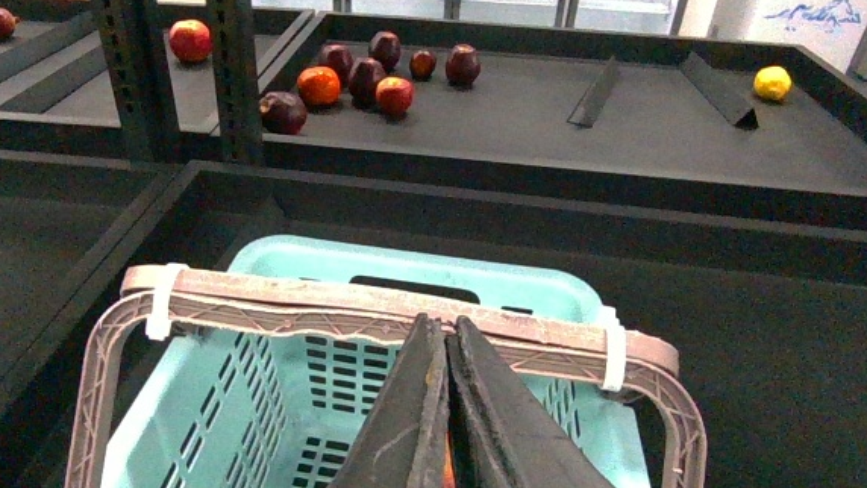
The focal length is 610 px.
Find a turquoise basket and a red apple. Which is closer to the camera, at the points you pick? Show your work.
Turquoise basket: pixel (232, 438), depth ≈ 44.4 cm
Red apple: pixel (394, 91), depth ≈ 126.8 cm
Depths: 44.4 < 126.8
Closer: turquoise basket
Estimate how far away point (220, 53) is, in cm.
79.1
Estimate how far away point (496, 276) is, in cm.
47.4
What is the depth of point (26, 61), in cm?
144.0
